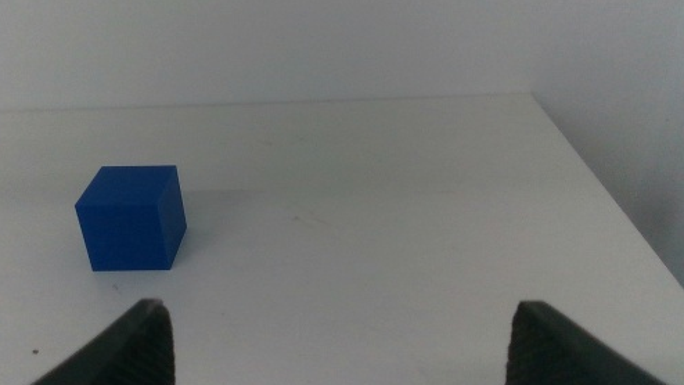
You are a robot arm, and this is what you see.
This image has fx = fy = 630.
### how far is it the blue cube at pixel (x=132, y=218) to pixel (x=162, y=137)
A rough figure will do.
About 21 cm.

### Find the distance between the blue cube at pixel (x=132, y=218) and the camera. A rough figure will do.
About 38 cm.

### What's the depth of pixel (x=198, y=346) in this frame? A rough figure will do.
About 35 cm.

### Quick check: how far is pixel (x=410, y=157) from pixel (x=598, y=247)? A rough figure will do.
About 17 cm.

### what is the distance from camera to pixel (x=201, y=40) minus the distance to pixel (x=598, y=247)
A rough figure will do.
About 18 cm.

### What's the camera depth reading for pixel (x=176, y=213)? A rough figure will do.
About 42 cm.

